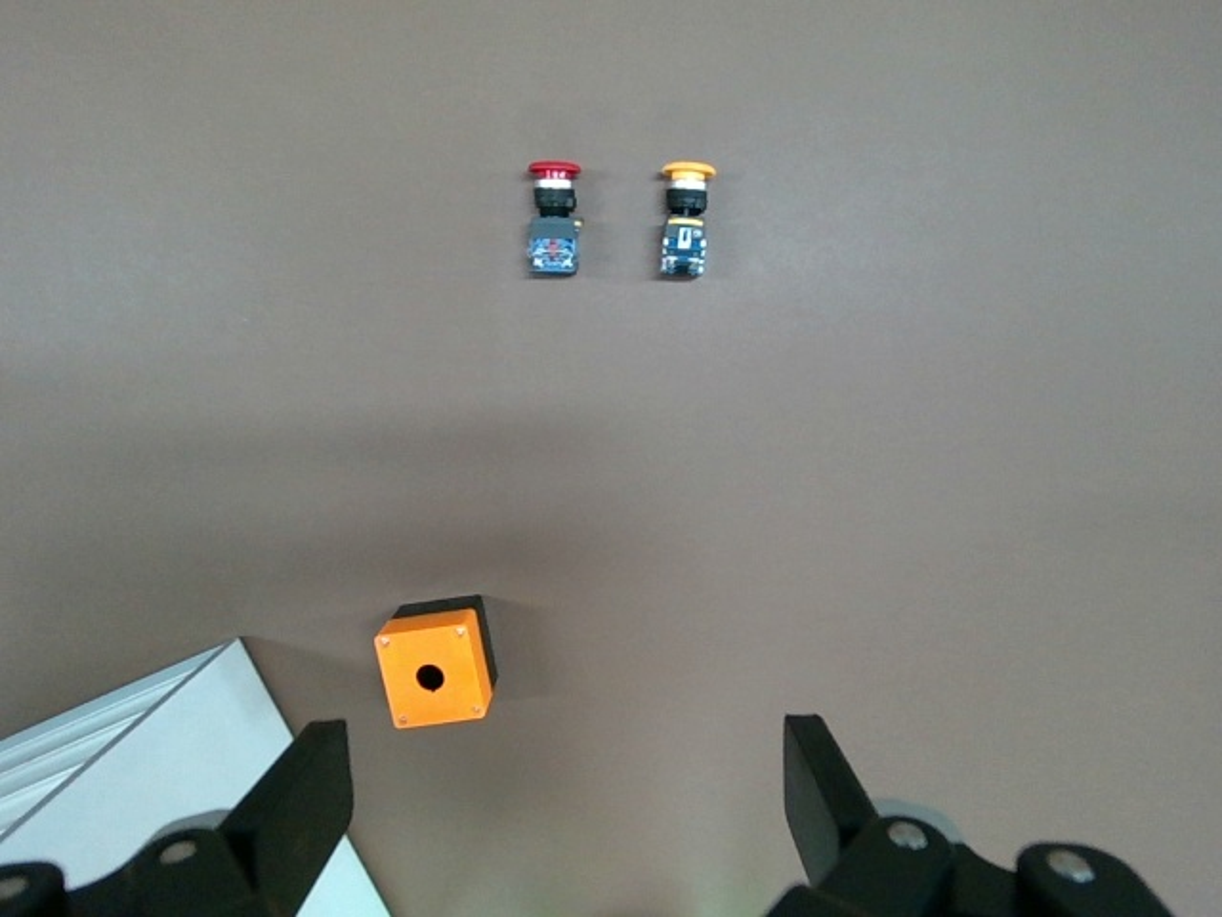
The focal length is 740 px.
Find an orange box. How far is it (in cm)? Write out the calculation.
Position in the image: (434, 648)
Edges: (427, 602), (444, 721)
Apparent size = √((444 − 427)² + (721 − 602)²) = 120 px
Actual size ≈ 9.6 cm
Depth = focal length × actual size ÷ apparent size = 740 × 9.6 ÷ 120 = 59.2 cm
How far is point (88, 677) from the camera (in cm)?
63.2
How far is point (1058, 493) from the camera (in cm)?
58.6
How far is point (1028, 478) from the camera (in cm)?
58.4
